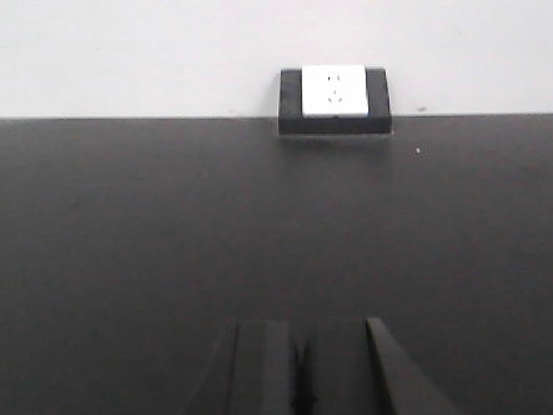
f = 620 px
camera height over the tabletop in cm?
25.2
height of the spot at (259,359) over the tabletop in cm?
18.8
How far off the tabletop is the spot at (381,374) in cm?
18.8
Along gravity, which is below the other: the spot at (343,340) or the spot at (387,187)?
spot at (387,187)
